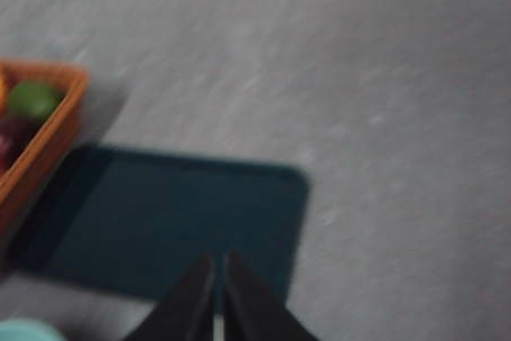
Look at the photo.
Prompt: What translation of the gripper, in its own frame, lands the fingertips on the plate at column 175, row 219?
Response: 0.039m left, 0.165m down, 0.320m forward.

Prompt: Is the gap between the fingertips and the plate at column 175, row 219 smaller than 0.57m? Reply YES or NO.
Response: YES.

